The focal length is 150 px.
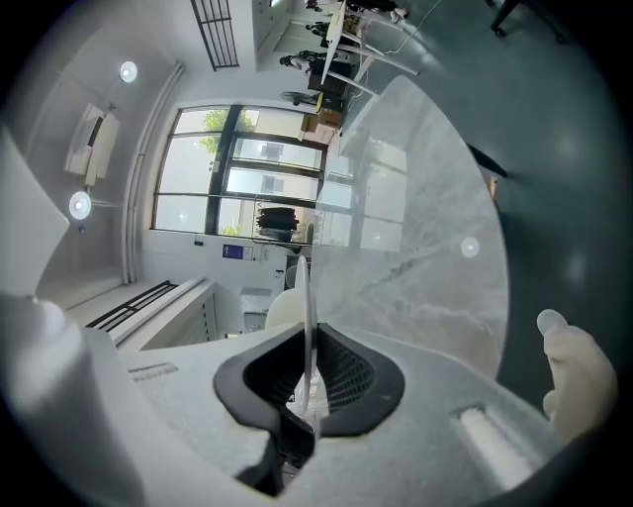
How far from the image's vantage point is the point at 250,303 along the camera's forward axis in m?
2.958

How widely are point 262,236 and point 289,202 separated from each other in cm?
102.7

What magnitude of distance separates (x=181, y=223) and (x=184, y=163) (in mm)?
1565

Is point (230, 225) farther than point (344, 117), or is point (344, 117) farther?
point (230, 225)

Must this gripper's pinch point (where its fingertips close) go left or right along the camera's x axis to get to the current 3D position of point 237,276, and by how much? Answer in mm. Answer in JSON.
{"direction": "left", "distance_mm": 1719}

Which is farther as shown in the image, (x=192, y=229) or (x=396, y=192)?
(x=192, y=229)

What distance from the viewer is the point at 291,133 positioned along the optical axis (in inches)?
125.29

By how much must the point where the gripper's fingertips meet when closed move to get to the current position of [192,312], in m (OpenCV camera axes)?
(-2.129, 1.019, 2.011)

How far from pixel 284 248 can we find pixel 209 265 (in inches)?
71.34

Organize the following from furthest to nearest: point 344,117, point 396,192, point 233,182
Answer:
point 233,182, point 344,117, point 396,192

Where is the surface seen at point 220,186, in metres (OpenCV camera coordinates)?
(-2.226, -1.553, 3.078)

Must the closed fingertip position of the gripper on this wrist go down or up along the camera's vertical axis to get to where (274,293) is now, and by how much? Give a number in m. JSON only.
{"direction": "down", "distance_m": 0.908}

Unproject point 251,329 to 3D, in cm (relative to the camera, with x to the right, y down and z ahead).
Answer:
(-138.6, 174.2, 301.4)

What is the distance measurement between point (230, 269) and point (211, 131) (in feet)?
11.893

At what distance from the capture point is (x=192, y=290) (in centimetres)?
247.3

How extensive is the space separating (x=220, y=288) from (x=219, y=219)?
65.33 inches

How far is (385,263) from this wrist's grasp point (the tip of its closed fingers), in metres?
0.175

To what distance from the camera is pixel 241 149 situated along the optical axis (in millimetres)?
3060

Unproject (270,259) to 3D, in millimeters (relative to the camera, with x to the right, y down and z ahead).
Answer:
(-959, 183, 3271)

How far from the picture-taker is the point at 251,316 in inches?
117.12

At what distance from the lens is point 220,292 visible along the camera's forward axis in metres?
3.166

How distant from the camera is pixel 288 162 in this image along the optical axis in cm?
331.8

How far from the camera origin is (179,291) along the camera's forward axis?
7.063 ft

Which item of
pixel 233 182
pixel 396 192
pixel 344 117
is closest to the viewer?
pixel 396 192

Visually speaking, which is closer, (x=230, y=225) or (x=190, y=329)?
(x=190, y=329)

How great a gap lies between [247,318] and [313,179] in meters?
3.572

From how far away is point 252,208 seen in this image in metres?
3.350
